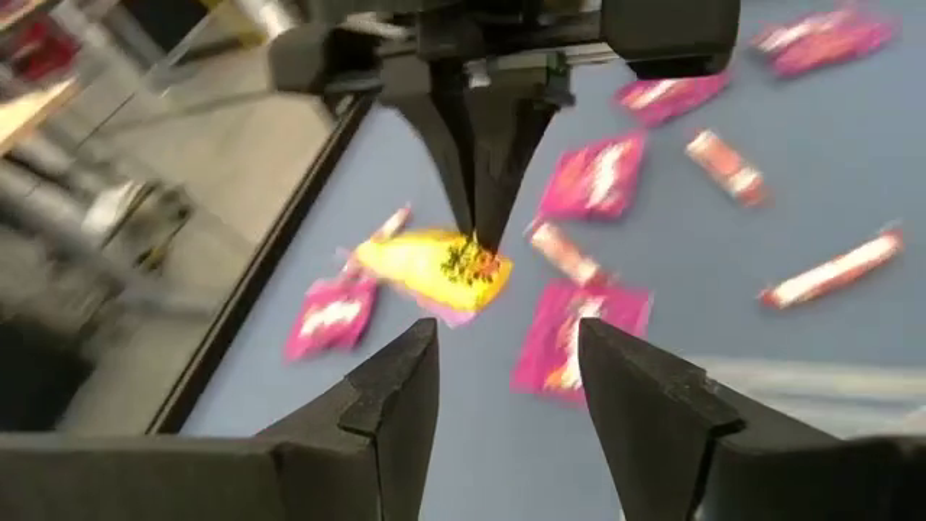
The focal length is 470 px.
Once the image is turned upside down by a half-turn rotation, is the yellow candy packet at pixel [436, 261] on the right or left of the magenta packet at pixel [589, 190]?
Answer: right
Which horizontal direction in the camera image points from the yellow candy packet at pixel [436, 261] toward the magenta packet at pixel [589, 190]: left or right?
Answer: right
